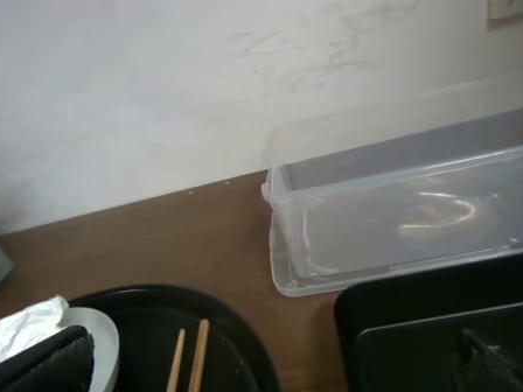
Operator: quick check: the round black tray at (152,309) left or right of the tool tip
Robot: Left
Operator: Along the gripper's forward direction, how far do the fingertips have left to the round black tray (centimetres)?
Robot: ~23 centimetres
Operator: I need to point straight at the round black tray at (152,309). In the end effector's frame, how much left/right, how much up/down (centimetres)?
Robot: 12 centimetres left and 18 centimetres down
